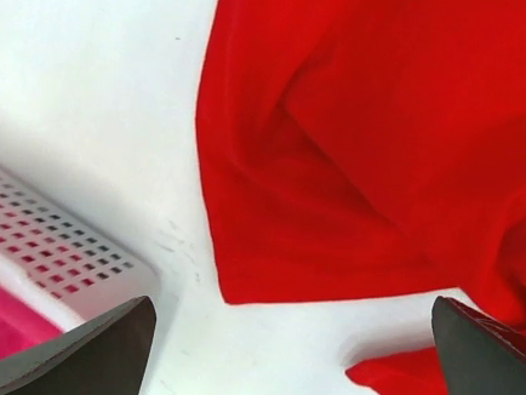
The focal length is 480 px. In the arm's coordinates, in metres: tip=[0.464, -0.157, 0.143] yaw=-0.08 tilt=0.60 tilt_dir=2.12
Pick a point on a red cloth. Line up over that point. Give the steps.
Red cloth: at (423, 122)
Going straight down, the gripper lands at: (375, 205)
Error right in the image ≈ 0.019 m
Error up in the image ≈ 0.042 m
Image right, in the arm's axes = (cos(yaw), sin(yaw)) = (cos(-0.08), sin(-0.08)) = (0.997, -0.080)
Image up, in the arm's axes = (-sin(yaw), cos(yaw)) = (0.080, 0.997)
Move = error right × image right + error up × image up = 0.019 × (0.997, -0.080) + 0.042 × (0.080, 0.997) = (0.022, 0.040) m
New position = tip + move = (0.464, -0.157) + (0.022, 0.040) = (0.486, -0.117) m
Distance to move = √(0.022² + 0.040²) = 0.046 m
Lined up to begin with (within 0.02 m)? 0.046 ≥ 0.02, so no
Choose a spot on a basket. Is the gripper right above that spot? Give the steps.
Basket: at (55, 263)
Going straight down, the gripper lands at: (375, 205)
Error right in the image ≈ -0.174 m
Error up in the image ≈ -0.040 m
Image right, in the arm's axes = (cos(yaw), sin(yaw)) = (cos(-0.08), sin(-0.08)) = (0.997, -0.080)
Image up, in the arm's axes = (-sin(yaw), cos(yaw)) = (0.080, 0.997)
Move = error right × image right + error up × image up = -0.174 × (0.997, -0.080) + (-0.040) × (0.080, 0.997) = (-0.177, -0.026) m
New position = tip + move = (0.464, -0.157) + (-0.177, -0.026) = (0.287, -0.183) m
Distance to move = √((-0.177)² + (-0.026)²) = 0.179 m
Lined up (within 0.02 m)? 0.179 ≥ 0.02, so no
